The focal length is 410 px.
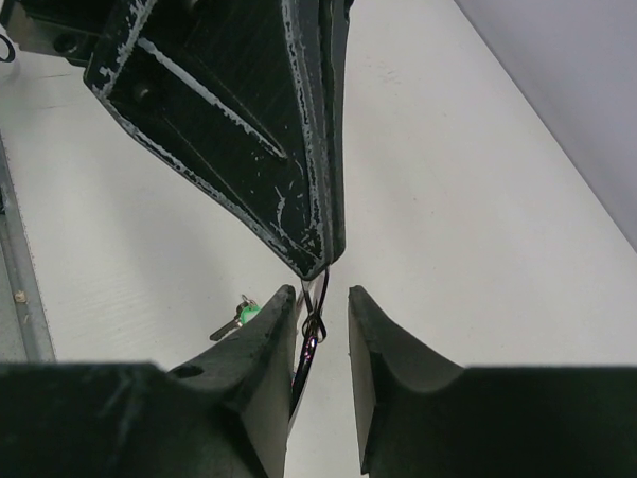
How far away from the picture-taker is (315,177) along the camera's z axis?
0.377 ft

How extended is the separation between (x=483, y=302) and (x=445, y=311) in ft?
0.176

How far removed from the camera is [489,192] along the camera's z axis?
0.544 metres

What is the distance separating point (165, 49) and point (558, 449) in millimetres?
118

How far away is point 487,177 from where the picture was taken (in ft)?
1.820

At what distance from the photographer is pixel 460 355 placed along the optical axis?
1.400 feet

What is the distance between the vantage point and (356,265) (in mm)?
440

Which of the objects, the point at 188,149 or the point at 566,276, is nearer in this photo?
the point at 188,149

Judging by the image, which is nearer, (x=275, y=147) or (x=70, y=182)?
(x=275, y=147)

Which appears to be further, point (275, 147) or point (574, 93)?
point (574, 93)

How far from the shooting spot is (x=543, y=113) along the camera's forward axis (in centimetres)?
65.6

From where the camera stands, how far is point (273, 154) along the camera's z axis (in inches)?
4.54

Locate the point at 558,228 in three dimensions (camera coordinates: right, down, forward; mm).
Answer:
(326, -14, 551)

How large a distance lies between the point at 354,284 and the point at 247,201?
1.034 feet

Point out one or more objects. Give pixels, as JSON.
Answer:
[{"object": "ring", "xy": [316, 319]}]

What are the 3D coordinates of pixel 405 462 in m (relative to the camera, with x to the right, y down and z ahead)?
(0.013, 0.033, 0.060)

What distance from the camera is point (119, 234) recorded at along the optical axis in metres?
0.385
